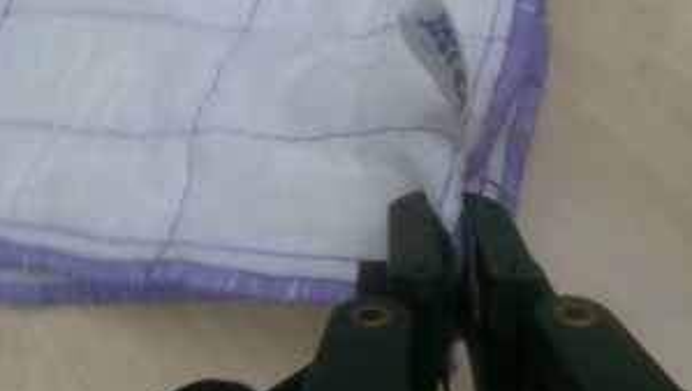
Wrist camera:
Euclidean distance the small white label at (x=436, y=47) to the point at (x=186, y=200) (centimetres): 8.7
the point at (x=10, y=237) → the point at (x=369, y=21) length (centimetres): 13.0
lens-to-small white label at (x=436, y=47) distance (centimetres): 11.6
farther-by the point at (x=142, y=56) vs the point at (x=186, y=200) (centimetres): 2.9
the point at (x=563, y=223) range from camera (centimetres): 13.5
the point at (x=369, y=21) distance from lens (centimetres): 17.3
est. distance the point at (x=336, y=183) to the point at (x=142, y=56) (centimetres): 9.2
